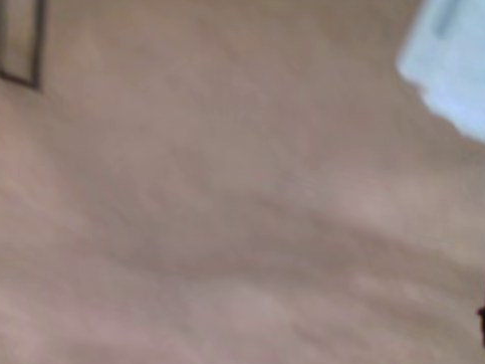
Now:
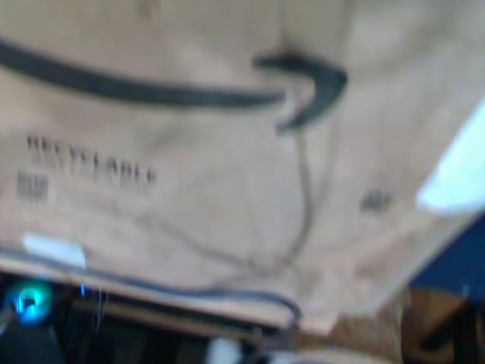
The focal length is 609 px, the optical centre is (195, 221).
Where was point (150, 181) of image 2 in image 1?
out of view
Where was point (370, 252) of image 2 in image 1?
out of view
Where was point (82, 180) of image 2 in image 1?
out of view
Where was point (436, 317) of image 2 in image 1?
out of view
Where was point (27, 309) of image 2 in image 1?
out of view
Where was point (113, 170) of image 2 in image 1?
out of view
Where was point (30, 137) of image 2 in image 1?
out of view
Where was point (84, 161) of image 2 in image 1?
out of view
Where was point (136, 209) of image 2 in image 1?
out of view
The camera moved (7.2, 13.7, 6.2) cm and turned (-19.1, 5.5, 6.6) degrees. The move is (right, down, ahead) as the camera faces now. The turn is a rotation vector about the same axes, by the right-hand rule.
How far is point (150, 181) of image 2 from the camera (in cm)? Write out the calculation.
In image 1: out of view, so can't triangulate
Depth by eye ≈ 42.8 cm
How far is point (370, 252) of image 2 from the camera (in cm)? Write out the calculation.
In image 1: out of view, so can't triangulate
Depth by eye ≈ 45.3 cm
